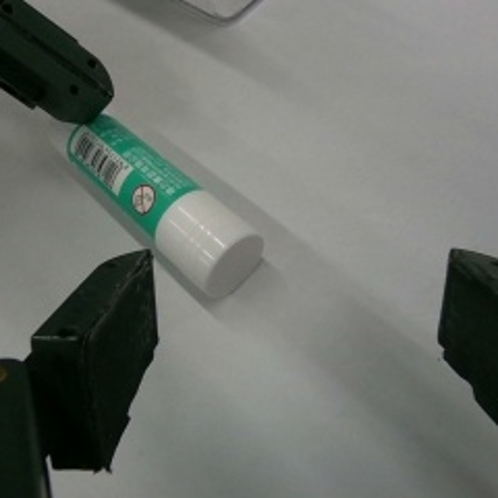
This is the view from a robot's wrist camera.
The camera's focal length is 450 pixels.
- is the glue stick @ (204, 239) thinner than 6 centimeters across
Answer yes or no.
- Yes
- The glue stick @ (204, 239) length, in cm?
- About 7.9 centimeters, I think.
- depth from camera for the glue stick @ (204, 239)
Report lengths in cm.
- It's about 13.9 centimeters away.
